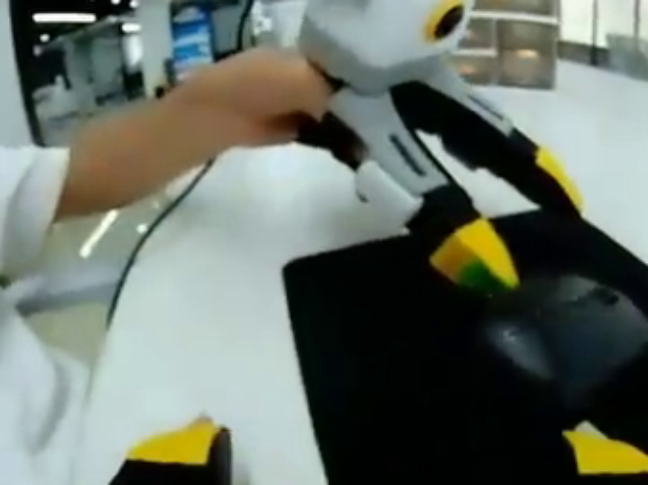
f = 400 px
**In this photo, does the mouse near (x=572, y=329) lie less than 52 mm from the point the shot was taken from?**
No.

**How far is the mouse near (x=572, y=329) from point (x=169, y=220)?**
Approximately 304 mm.

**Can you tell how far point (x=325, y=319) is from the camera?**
Approximately 196 mm.

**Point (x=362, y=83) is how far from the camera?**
Approximately 182 mm.

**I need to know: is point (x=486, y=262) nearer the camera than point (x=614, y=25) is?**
Yes.

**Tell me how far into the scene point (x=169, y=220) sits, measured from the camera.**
Approximately 327 mm.

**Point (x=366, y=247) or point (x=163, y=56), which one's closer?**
Point (x=366, y=247).

